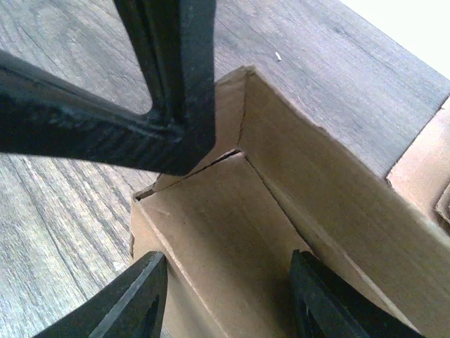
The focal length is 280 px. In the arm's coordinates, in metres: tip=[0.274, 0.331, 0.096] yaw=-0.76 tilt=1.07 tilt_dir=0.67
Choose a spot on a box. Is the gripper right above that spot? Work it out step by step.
Box: pixel (277, 189)
Spot straight below the gripper: (228, 268)
Error right in the picture ≈ 0.016 m
Error up in the picture ≈ 0.028 m
Picture right, in the arm's axes = (cos(yaw), sin(yaw)) = (cos(-0.76), sin(-0.76)) = (0.725, -0.689)
Picture up, in the arm's axes = (-sin(yaw), cos(yaw)) = (0.689, 0.725)
Move = error right · picture right + error up · picture up = 0.016 · (0.725, -0.689) + 0.028 · (0.689, 0.725) = (0.031, 0.009) m
Target = tip + move = (0.274, 0.331) + (0.031, 0.009) = (0.305, 0.340) m
Length of the move = √(0.031² + 0.009²) = 0.032 m
Lined up (within 0.02 m)? 0.032 ≥ 0.02, so no
